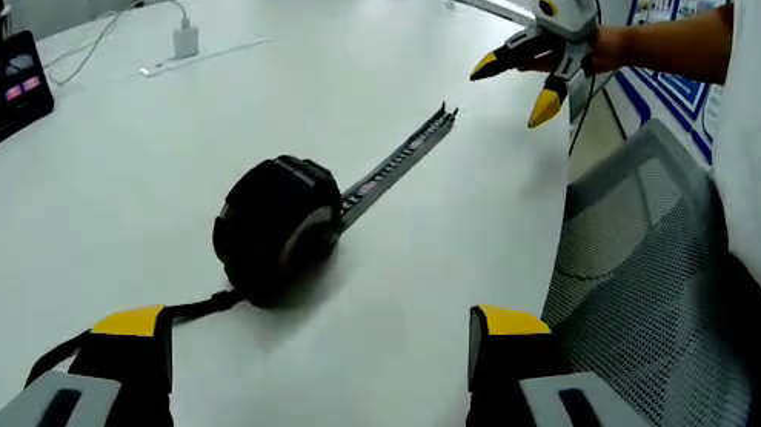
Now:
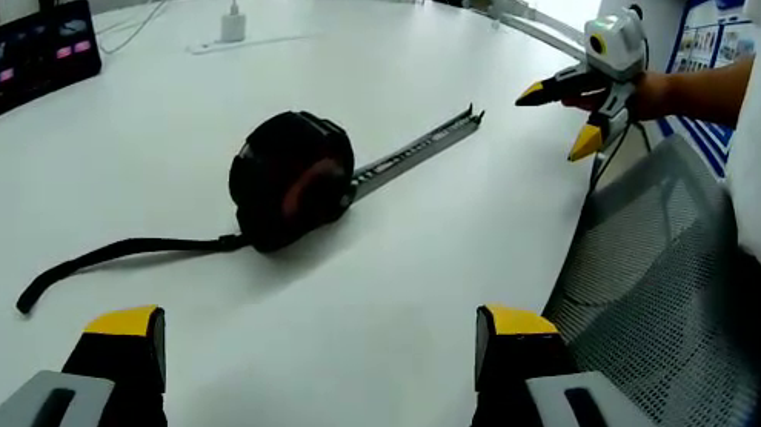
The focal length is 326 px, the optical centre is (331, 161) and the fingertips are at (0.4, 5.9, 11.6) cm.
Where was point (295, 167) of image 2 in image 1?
[286, 224]
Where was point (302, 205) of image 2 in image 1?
[296, 255]
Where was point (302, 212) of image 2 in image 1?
[296, 261]
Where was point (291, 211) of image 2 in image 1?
[287, 264]
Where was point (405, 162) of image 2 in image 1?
[387, 178]
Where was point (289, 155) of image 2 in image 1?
[277, 212]
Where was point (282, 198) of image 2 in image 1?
[277, 256]
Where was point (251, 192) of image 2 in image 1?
[242, 253]
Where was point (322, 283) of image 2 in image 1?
[321, 323]
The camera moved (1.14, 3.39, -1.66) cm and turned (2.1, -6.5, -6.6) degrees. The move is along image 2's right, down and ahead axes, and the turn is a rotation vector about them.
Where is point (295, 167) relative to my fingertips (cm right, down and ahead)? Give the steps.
In image 1: (286, 224)
Lens distortion: small
Without the rotation = (286, 224) rotated by (-2.1, 6.5, 6.6) degrees = (315, 232)
Disparity in y = 232 − 167 = 65 px
Pixels from centre = 232 − 161 = 71 px
Depth = (focal length × move down − pixels from centre × move ahead) / disparity = (326 × 3.39 − 71 × (-1.66)) / 65 = (1105.14 − (-117.86)) / 65 = 1223 / 65 = 18.8 cm
Right of the camera = (x − centre x) × depth / focal length = (295 − 331) × 18.8 / 326 = -2.1 cm
Down from the camera = (y − centre y) × depth / focal length = (167 − 161) × 18.8 / 326 = 0.3 cm
From the fingertips = (right, down, depth) − fingertips = (-2.1, 0.3, 18.8) − (0.4, 5.9, 11.6) = (-2.5, -5.6, 7.2) cm
Between the fingers? no
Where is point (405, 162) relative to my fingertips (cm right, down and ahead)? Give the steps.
In image 1: (387, 178)
Lens distortion: small
Without the rotation = (387, 178) rotated by (-2.1, 6.5, 6.6) degrees = (423, 199)
Disparity in y = 199 − 162 = 37 px
Pixels from centre = 199 − 161 = 38 px
Depth = (focal length × move down − pixels from centre × move ahead) / disparity = (326 × 3.39 − 38 × (-1.66)) / 37 = (1105.14 − (-63.08)) / 37 = 1168.22 / 37 = 31.6 cm
Right of the camera ≈ 7.3 cm
Down from the camera ≈ 0.0 cm
From the fingertips = (right, down, depth) − fingertips = (7.3, 0.0, 31.6) − (0.4, 5.9, 11.6) = (6.9, -5.9, 20.0) cm
Between the fingers? no
